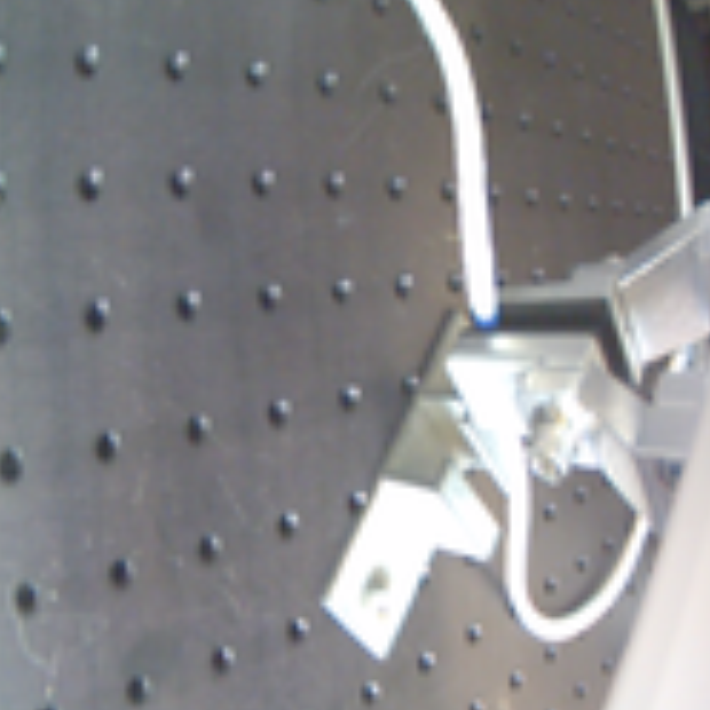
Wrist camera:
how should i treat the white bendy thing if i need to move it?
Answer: gently, without kinking or yanking it
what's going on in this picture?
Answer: a shiny metal assembly with a white cable looping around it sits in front of a dark metal surface covered in a grid of holes.
How far off is the point seen at (415,535) from whoever took this picture? Roughly is fine.
Answer: Around 192 mm.
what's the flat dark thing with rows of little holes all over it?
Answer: a perforated metal board
